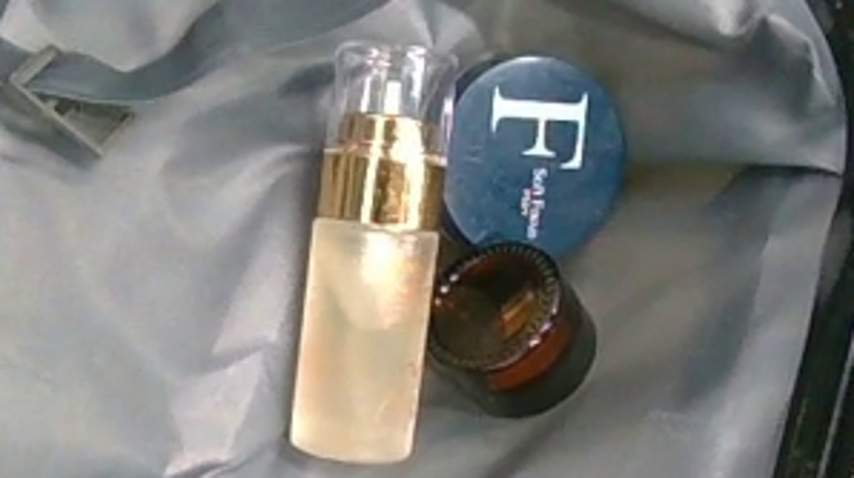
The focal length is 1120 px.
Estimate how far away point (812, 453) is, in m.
0.275
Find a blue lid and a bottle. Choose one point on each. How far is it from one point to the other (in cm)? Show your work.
Blue lid: at (540, 141), depth ≈ 34.4 cm
Bottle: at (373, 247), depth ≈ 31.7 cm
Difference in the image plane ≈ 6.3 cm
Depth difference = 34.4 − 31.7 = 2.7 cm
Total distance = √(difference in the image plane² + depth difference²) = √(6.3² + 2.7²) = 6.9 cm
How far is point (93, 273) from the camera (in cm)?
32.6
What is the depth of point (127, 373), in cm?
32.1
